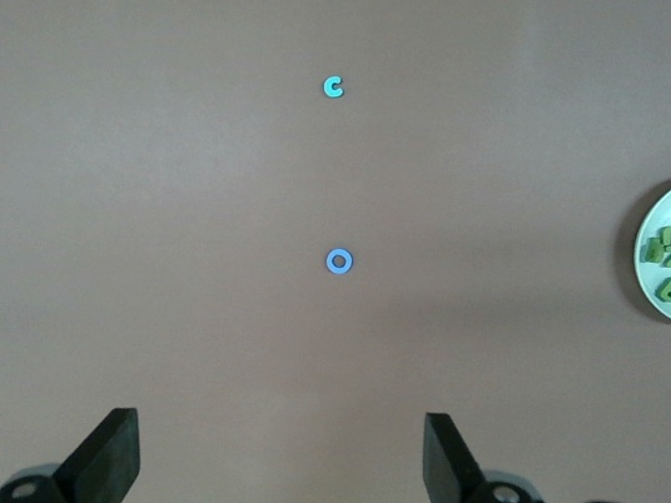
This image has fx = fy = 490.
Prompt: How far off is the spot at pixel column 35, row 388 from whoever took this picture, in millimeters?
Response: Roughly 659 mm from the viewpoint.

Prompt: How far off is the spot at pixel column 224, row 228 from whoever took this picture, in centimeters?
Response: The spot at pixel column 224, row 228 sits about 63.3 cm away.

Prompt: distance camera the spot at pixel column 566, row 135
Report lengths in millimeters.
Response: 624 mm or so.

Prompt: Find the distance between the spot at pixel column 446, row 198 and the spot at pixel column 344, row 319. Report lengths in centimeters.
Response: They're about 20.7 cm apart.

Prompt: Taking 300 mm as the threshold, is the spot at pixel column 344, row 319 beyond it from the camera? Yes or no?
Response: yes

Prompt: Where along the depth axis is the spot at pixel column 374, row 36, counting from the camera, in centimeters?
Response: About 60.4 cm from the camera.

